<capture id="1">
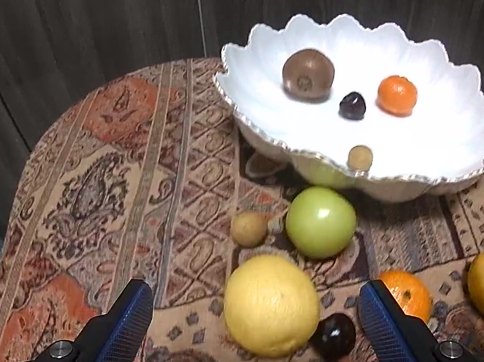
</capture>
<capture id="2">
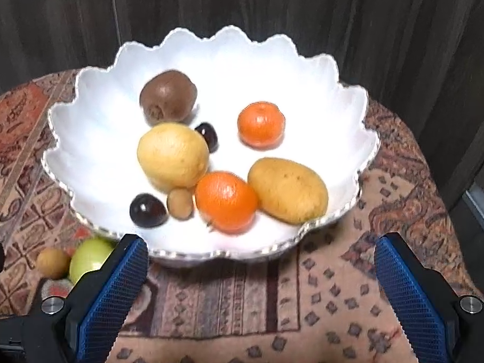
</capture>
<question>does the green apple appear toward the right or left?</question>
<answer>left</answer>
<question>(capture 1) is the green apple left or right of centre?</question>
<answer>right</answer>
